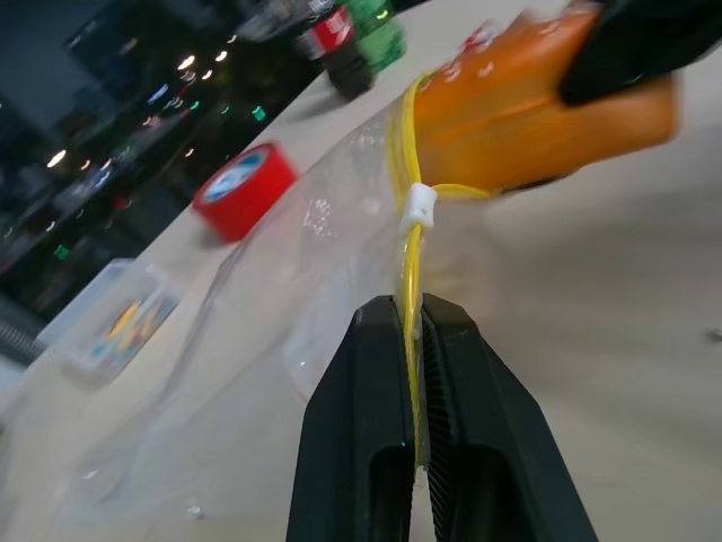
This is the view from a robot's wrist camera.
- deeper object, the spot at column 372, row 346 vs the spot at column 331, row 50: The spot at column 331, row 50.
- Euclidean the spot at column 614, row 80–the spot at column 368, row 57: 48.6cm.
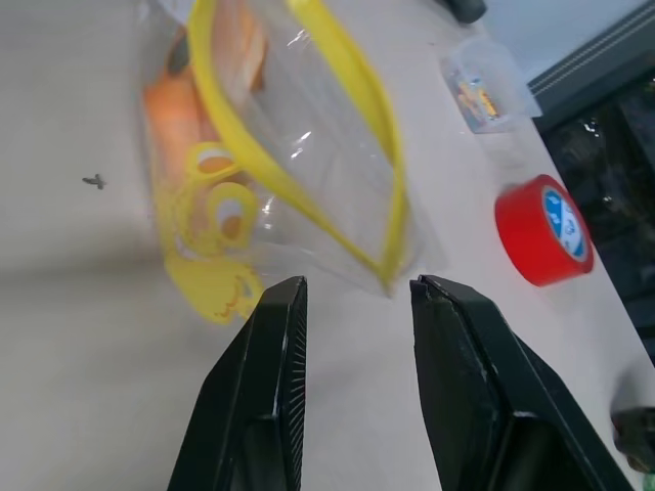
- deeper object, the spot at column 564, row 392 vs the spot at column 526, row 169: The spot at column 526, row 169.
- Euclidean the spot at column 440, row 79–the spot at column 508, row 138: 12.3cm.
